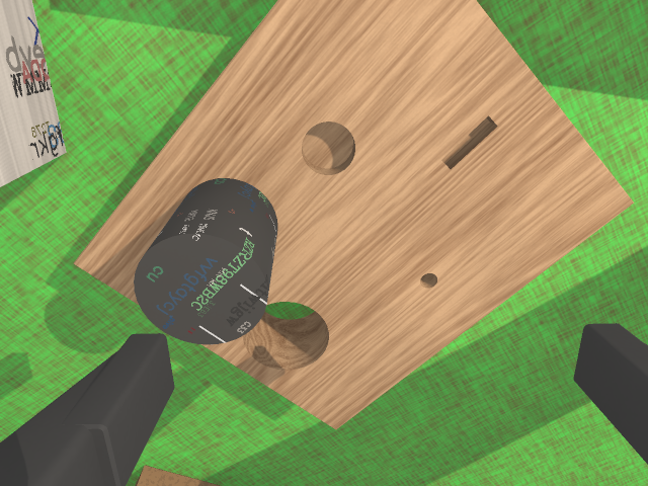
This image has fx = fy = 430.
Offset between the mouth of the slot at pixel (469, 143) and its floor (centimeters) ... 0.7
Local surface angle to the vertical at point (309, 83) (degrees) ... 90
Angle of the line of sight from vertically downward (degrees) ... 27
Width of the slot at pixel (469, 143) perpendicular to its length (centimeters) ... 0.5
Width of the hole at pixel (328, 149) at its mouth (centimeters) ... 2.0
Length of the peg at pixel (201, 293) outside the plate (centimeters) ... 4.7
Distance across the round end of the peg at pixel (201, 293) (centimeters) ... 3.8
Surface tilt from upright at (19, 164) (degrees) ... 0
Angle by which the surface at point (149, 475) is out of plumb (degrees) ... 0
